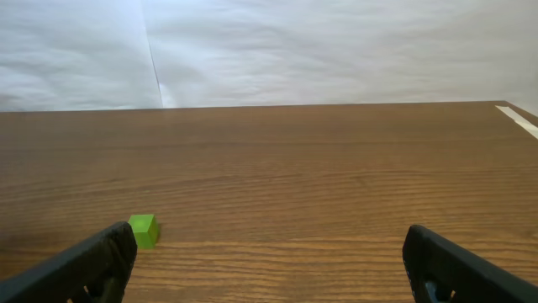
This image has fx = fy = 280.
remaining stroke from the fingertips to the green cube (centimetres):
15.6
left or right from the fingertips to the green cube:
left
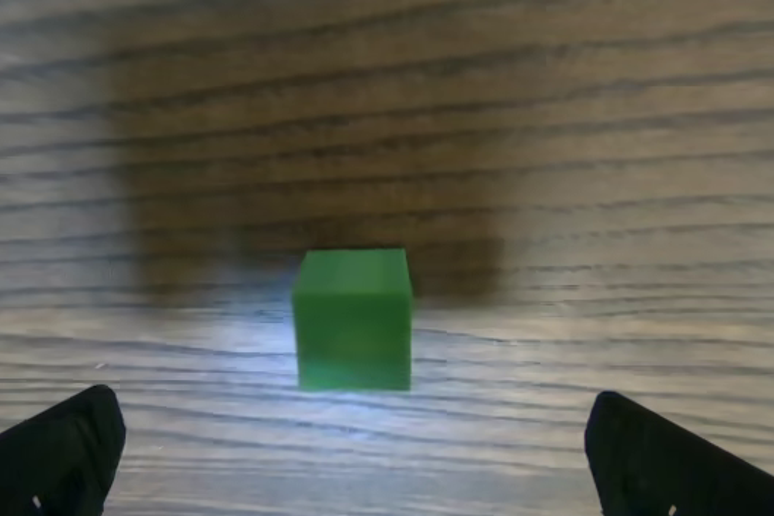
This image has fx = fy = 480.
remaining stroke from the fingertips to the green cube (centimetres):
1.5
